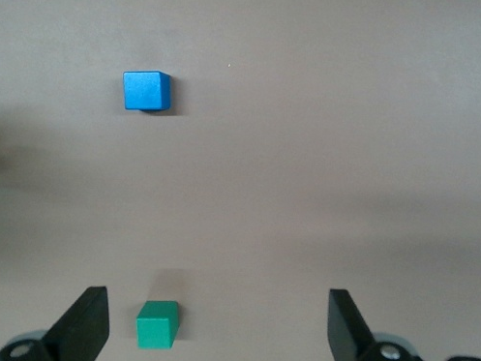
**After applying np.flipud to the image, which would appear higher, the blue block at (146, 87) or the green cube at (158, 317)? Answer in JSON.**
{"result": "the green cube"}

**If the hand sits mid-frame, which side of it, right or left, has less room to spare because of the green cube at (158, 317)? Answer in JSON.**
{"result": "left"}

